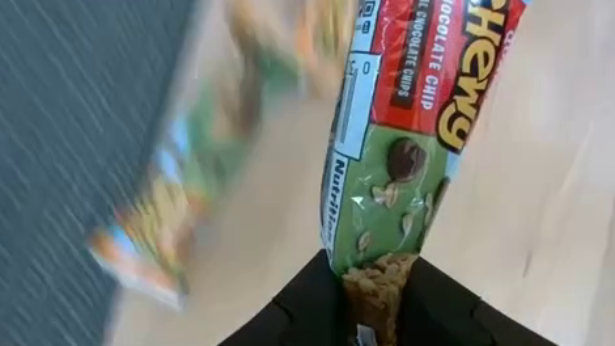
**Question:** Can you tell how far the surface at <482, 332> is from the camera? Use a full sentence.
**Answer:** The range from the camera to the surface at <482, 332> is 6.2 cm.

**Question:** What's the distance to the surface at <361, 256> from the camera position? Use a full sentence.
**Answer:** Measured from the camera, the surface at <361, 256> is 8.3 cm away.

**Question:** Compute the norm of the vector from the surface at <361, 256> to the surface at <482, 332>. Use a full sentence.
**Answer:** The distance from the surface at <361, 256> to the surface at <482, 332> is 2.7 cm.

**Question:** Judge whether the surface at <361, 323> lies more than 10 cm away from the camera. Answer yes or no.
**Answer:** no

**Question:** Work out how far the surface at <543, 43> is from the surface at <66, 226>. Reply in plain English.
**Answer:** Straight-line distance, the surface at <543, 43> to the surface at <66, 226>: 28.1 cm.

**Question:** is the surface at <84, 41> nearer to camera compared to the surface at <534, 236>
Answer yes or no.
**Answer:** yes

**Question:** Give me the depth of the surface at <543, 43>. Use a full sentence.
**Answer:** The camera is separated from the surface at <543, 43> by 26.0 cm.

